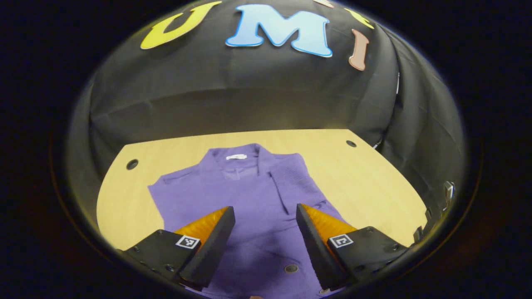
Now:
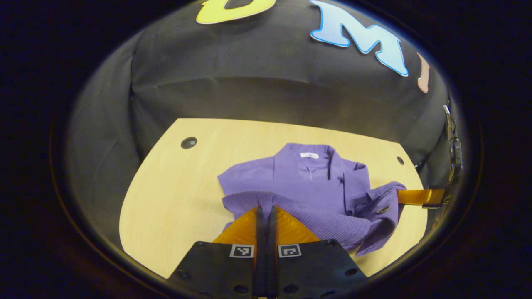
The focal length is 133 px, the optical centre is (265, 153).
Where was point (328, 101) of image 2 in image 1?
[251, 101]
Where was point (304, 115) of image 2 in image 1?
[232, 121]
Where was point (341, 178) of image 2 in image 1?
[269, 172]
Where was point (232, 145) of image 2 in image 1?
[165, 161]
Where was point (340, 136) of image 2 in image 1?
[274, 134]
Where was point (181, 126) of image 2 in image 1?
[127, 151]
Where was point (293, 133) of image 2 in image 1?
[225, 140]
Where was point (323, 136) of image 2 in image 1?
[256, 138]
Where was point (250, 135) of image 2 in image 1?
[182, 149]
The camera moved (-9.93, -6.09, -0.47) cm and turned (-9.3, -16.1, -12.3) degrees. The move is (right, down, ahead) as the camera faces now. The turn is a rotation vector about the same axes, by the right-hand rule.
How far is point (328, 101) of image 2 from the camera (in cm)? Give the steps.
In image 1: (251, 101)
Lens distortion: too large to triangulate
Estimated depth ≈ 38.8 cm
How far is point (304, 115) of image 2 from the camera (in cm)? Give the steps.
In image 1: (232, 121)
Lens distortion: too large to triangulate
Estimated depth ≈ 45.8 cm
